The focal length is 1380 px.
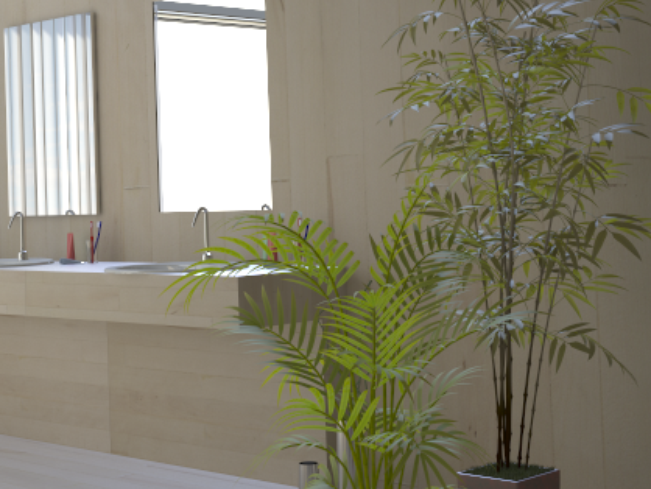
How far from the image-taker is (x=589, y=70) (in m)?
3.82

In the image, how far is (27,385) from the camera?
19.9ft

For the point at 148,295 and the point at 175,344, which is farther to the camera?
the point at 175,344

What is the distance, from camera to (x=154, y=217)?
18.5 feet

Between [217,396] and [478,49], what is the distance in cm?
168

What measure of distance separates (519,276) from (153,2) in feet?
6.77

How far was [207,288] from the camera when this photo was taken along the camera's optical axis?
4641 mm

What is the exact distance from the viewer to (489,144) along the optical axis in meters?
3.74

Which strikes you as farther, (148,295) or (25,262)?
(25,262)

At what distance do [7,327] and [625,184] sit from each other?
10.2 ft

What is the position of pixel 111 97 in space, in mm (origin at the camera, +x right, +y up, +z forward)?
(-909, 624, 5787)

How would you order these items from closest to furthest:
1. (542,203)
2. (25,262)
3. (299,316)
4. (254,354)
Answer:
(542,203) → (299,316) → (254,354) → (25,262)

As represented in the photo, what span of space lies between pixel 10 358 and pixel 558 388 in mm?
2779

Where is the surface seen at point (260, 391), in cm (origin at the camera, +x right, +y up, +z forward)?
(-24, -53, 506)

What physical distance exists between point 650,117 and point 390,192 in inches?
40.2

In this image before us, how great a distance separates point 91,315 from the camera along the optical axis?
16.7ft

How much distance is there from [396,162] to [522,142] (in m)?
0.96

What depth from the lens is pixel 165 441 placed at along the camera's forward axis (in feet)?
17.9

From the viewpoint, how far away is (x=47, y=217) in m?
6.14

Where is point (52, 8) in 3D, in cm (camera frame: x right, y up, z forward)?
(-122, 105, 604)

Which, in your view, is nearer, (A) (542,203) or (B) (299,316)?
(A) (542,203)

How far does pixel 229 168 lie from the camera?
5.32 m

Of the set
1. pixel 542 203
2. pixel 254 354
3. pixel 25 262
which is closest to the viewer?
pixel 542 203
